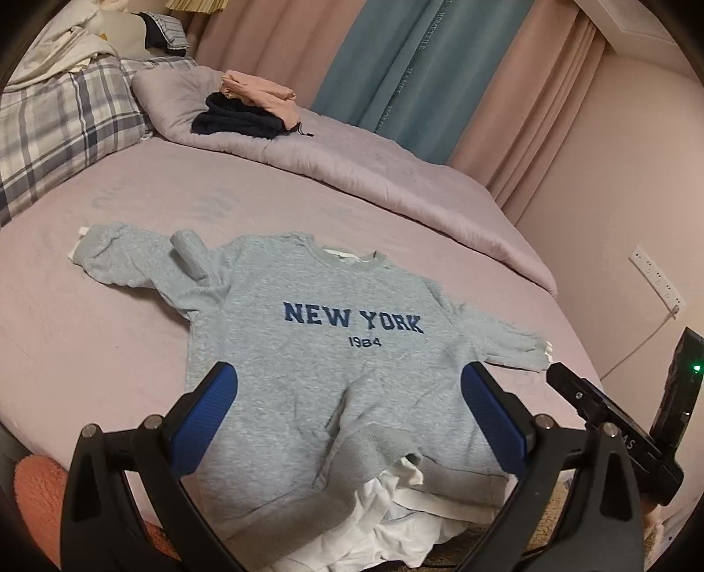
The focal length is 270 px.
Q1. So how far away from us is the surface at (453, 242) in this picture in centimetres?
A1. approximately 76.7 centimetres

Q2. What's the range from the camera to the surface at (242, 323) in centimetres?
A2. approximately 28.3 centimetres

Q3. How far is the surface at (209, 278) from where the picture was taken in centimetres?
A3. approximately 27.9 centimetres

Q4. camera to the surface at (422, 416) distance pls
Give it in centimetres.
A4. approximately 26.4 centimetres

